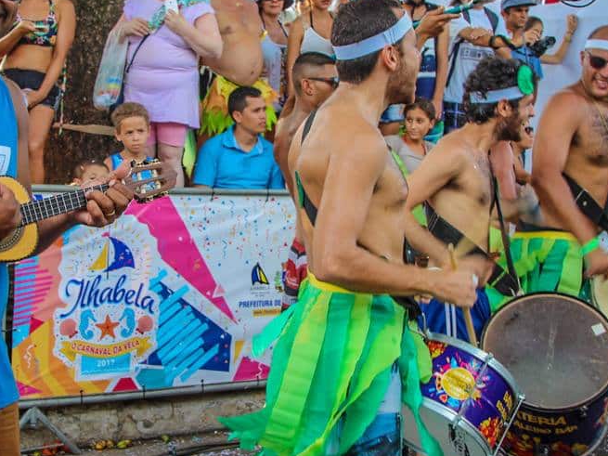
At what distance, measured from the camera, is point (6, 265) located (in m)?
2.83

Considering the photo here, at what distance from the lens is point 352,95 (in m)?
3.59

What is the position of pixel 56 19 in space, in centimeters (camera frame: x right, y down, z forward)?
(-174, -146, 698)

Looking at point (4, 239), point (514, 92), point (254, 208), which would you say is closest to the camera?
point (4, 239)

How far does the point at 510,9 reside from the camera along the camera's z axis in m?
9.30

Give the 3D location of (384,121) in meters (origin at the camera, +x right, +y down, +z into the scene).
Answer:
(0.63, -0.83, 7.88)

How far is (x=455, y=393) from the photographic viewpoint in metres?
3.52

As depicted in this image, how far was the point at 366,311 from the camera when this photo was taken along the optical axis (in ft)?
11.5

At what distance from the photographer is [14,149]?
284 centimetres

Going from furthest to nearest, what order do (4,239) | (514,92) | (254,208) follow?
1. (254,208)
2. (514,92)
3. (4,239)

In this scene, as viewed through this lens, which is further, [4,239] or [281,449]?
[281,449]

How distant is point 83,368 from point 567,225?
9.43 ft

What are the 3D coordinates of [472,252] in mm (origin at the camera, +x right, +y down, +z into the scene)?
(820, 117, 4999)

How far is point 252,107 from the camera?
725 centimetres

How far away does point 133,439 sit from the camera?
6079 millimetres

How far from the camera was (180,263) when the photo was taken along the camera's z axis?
6123 mm

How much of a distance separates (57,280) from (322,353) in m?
2.67

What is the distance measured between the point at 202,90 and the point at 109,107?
3.00 ft

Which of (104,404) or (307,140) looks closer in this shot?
(307,140)

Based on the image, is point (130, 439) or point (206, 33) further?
point (206, 33)

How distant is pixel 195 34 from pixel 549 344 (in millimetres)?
3661

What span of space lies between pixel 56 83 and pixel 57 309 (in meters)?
1.97

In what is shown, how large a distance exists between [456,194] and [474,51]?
4314 millimetres
